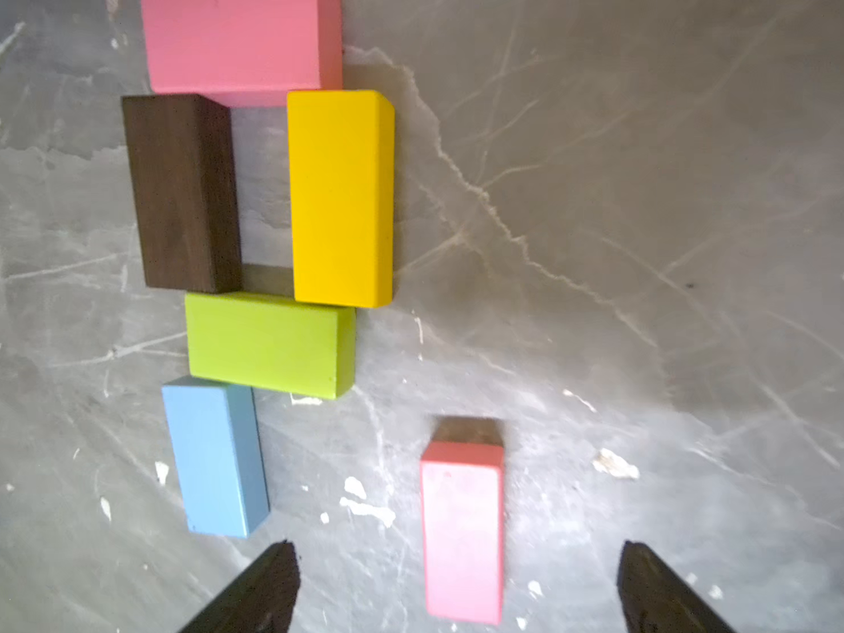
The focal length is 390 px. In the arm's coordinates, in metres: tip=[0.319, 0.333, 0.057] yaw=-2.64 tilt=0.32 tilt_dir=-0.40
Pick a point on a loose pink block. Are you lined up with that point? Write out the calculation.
Loose pink block: at (463, 535)
Spot straight below the gripper: (475, 480)
Gap right in the picture ≈ -0.005 m
Gap up in the picture ≈ -0.021 m
Picture right, in the arm's axes = (cos(yaw), sin(yaw)) = (cos(-2.64), sin(-2.64)) = (-0.877, -0.481)
Picture up, in the arm's axes = (-sin(yaw), cos(yaw)) = (0.481, -0.877)
Move = gap right · picture right + gap up · picture up = -0.005 · (-0.877, -0.481) + (-0.021) · (0.481, -0.877) = (-0.006, 0.021) m
Target = tip + move = (0.319, 0.333) + (-0.006, 0.021) = (0.313, 0.354) m
Length of the move = √((-0.006)² + 0.021²) = 0.022 m
Lined up (within 0.02 m)? 0.022 ≥ 0.02, so no
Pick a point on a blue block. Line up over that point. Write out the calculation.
Blue block: at (215, 457)
Spot straight below the gripper: (475, 480)
Gap right in the picture ≈ -0.102 m
Gap up in the picture ≈ -0.003 m
Picture right, in the arm's axes = (cos(yaw), sin(yaw)) = (cos(-2.64), sin(-2.64)) = (-0.877, -0.481)
Picture up, in the arm's axes = (-sin(yaw), cos(yaw)) = (0.481, -0.877)
Move = gap right · picture right + gap up · picture up = -0.102 · (-0.877, -0.481) + (-0.003) · (0.481, -0.877) = (0.088, 0.052) m
Target = tip + move = (0.319, 0.333) + (0.088, 0.052) = (0.407, 0.385) m
Length of the move = √(0.088² + 0.052²) = 0.102 m
Already lined up (within 0.02 m)? 0.102 ≥ 0.02, so no
